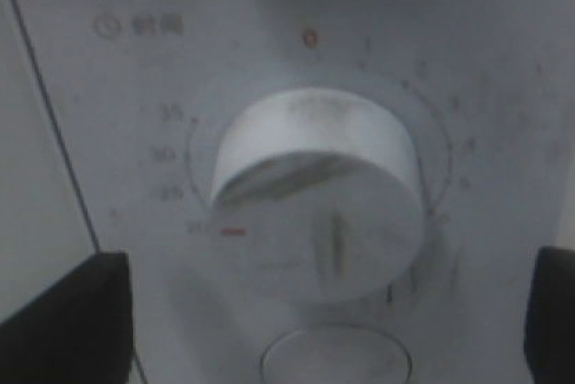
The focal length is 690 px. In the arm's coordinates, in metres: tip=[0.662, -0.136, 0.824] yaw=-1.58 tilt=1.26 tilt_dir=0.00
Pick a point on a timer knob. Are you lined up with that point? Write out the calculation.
Timer knob: at (313, 196)
Going straight down, the gripper lands at: (329, 300)
Gap right in the image ≈ -0.002 m
Gap up in the image ≈ 0.004 m
Image right, in the arm's axes = (cos(yaw), sin(yaw)) = (cos(-1.58), sin(-1.58)) = (-0.009, -1.000)
Image up, in the arm's axes = (-sin(yaw), cos(yaw)) = (1.000, -0.009)
Move = gap right × image right + gap up × image up = -0.002 × (-0.009, -1.000) + 0.004 × (1.000, -0.009) = (0.004, 0.002) m
New position = tip + move = (0.662, -0.136) + (0.004, 0.002) = (0.666, -0.134) m
Length of the move = √(0.004² + 0.002²) = 0.004 m
Lined up (within 0.02 m)? 0.004 < 0.02, so yes
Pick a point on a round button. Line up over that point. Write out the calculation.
Round button: at (337, 368)
Going straight down, the gripper lands at: (329, 300)
Gap right in the image ≈ 0.002 m
Gap up in the image ≈ 0.017 m (measured parallel to the ground, though from here the point appears below the landing spot)
Image right, in the arm's axes = (cos(yaw), sin(yaw)) = (cos(-1.58), sin(-1.58)) = (-0.009, -1.000)
Image up, in the arm's axes = (-sin(yaw), cos(yaw)) = (1.000, -0.009)
Move = gap right × image right + gap up × image up = 0.002 × (-0.009, -1.000) + 0.017 × (1.000, -0.009) = (0.017, -0.002) m
New position = tip + move = (0.662, -0.136) + (0.017, -0.002) = (0.679, -0.138) m
Length of the move = √(0.017² + (-0.002)²) = 0.017 m
Lined up to begin with (within 0.02 m)? 0.017 < 0.02, so yes
